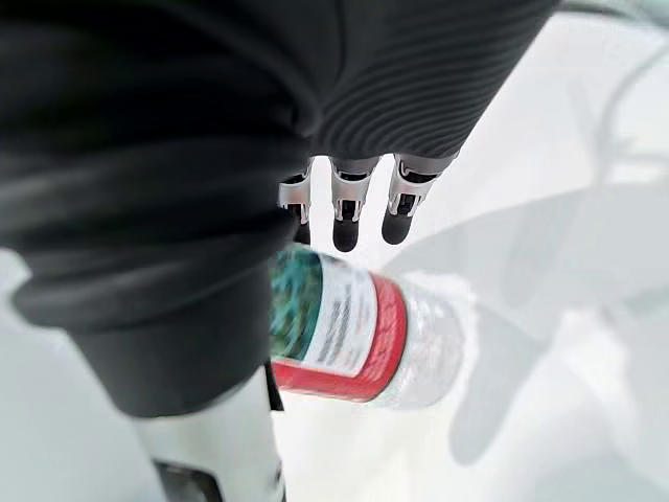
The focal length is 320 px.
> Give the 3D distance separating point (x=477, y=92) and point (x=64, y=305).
83 mm
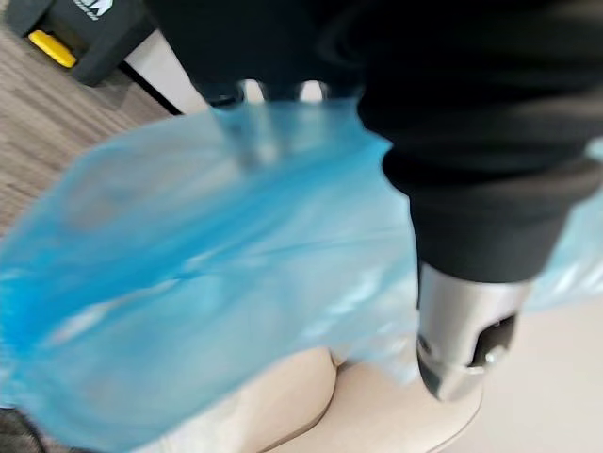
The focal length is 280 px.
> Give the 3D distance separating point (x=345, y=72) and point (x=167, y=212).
168 mm
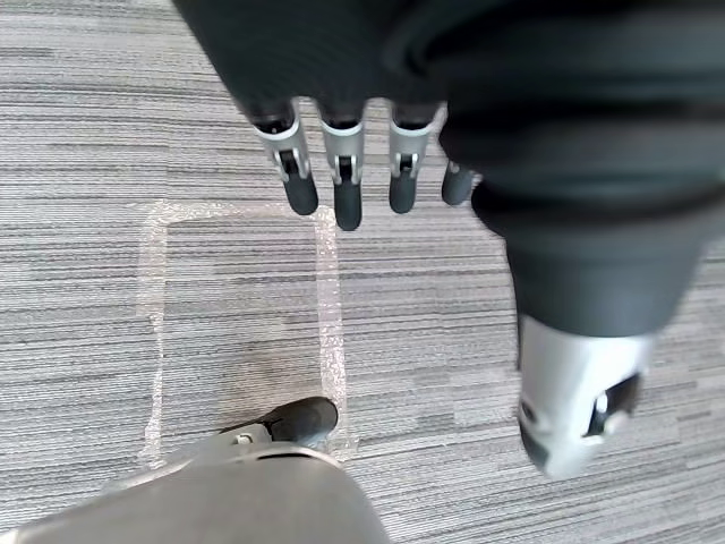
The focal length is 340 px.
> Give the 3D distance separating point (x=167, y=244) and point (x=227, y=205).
109 mm
